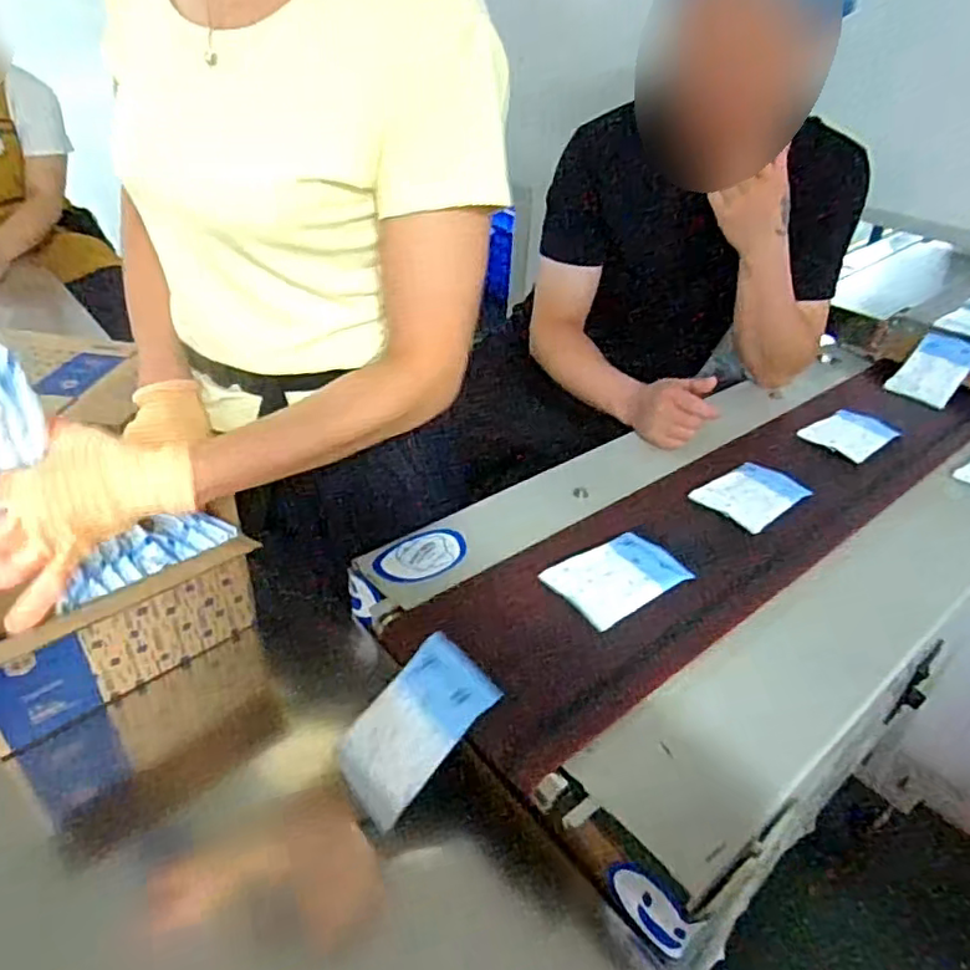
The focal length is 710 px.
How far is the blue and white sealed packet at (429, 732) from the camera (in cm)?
57.8
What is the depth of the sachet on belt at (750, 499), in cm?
82.7
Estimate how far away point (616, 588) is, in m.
0.69
